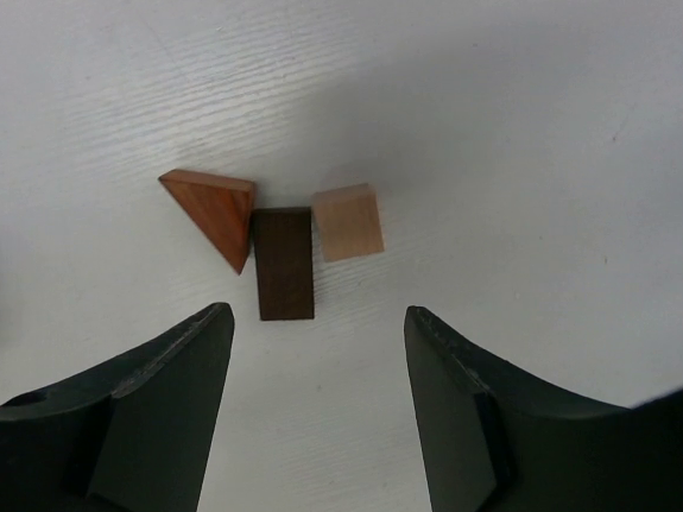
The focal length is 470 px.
Tell me if the red-brown wedge at x=213, y=213 is beyond 100 mm from the camera. -> yes
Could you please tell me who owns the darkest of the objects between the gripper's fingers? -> I'm sorry, but the photo doesn't show who owns it, so I can't tell.
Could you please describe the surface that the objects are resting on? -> They are resting on a plain, light grey or whitish surface with a few small specks and faint streaks.
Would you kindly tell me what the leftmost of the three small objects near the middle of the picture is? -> It is a reddish-brown triangular block that looks like wood.
